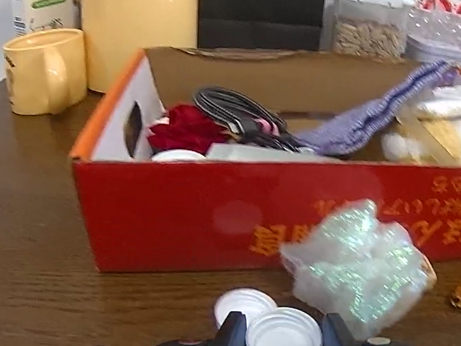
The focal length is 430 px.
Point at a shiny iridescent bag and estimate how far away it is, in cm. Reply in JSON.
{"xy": [360, 279], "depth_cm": 17.6}
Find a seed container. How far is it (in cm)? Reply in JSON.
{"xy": [369, 20], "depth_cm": 54.1}
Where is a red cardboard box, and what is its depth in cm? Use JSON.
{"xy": [165, 221], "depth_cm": 20.8}
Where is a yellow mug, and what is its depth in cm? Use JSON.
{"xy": [44, 69], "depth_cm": 35.3}
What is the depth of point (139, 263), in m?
0.224
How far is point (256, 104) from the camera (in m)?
0.395
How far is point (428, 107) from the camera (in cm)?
24.7
